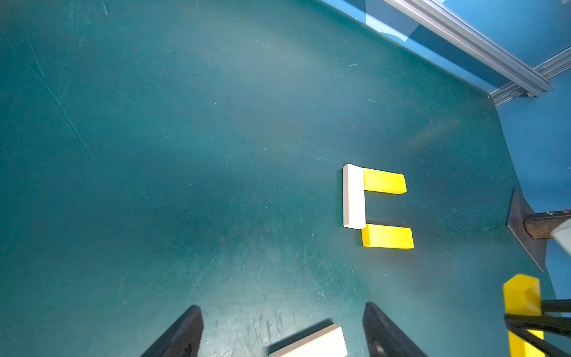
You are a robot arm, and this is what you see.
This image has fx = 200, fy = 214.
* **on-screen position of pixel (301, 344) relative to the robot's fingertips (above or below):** below
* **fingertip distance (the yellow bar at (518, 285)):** 25 centimeters
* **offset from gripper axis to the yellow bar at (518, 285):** 23 centimeters to the right, 8 centimeters down
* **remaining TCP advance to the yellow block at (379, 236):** 16 centimeters
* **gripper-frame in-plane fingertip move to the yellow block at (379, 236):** 14 centimeters to the right, 10 centimeters down
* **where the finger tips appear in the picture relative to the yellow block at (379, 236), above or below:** below
